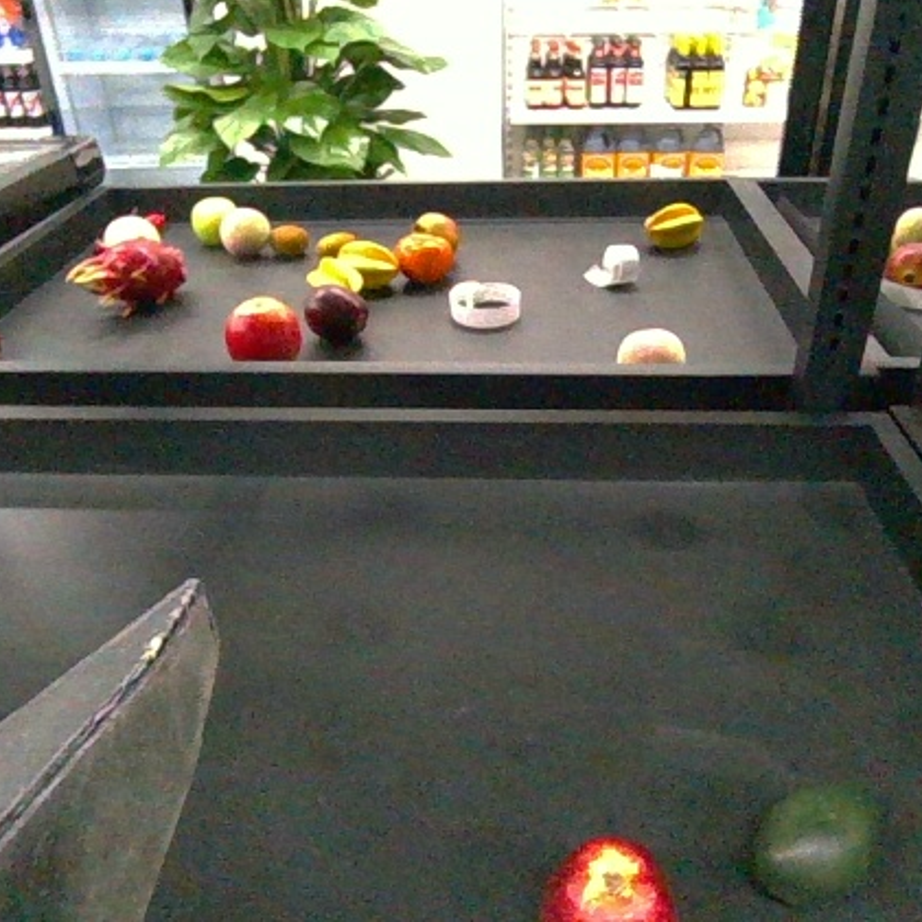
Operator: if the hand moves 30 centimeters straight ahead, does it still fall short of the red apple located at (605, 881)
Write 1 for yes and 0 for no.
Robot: 0
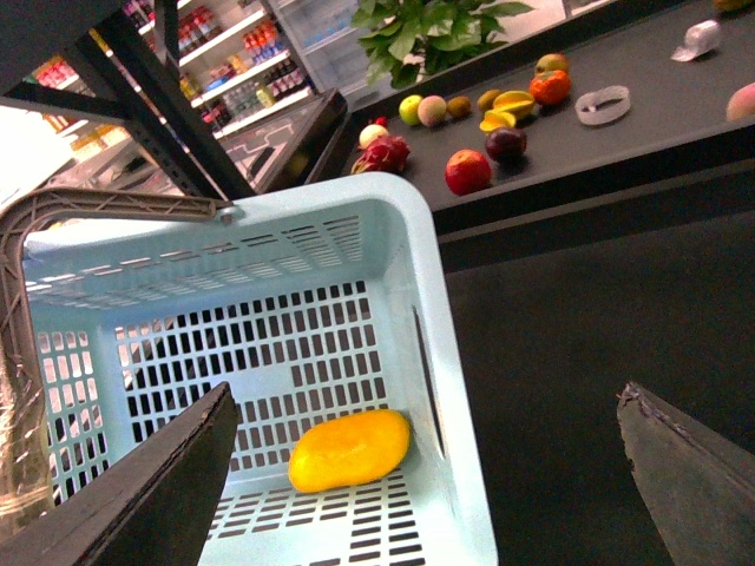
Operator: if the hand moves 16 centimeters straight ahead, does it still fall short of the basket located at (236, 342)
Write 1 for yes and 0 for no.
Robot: 1
